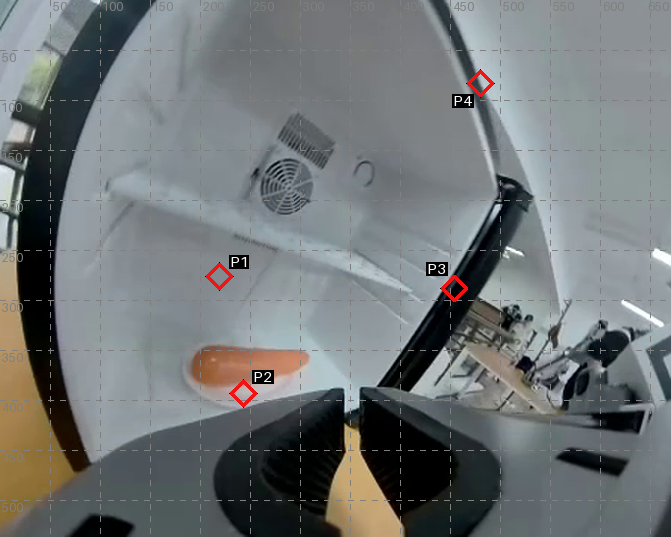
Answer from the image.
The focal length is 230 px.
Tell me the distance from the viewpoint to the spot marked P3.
Looks like 31.2 centimetres.
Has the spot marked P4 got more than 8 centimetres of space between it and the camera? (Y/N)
Y.
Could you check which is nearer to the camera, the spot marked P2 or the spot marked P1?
Should be the spot marked P2.
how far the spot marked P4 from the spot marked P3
Approximately 26.4 centimetres.
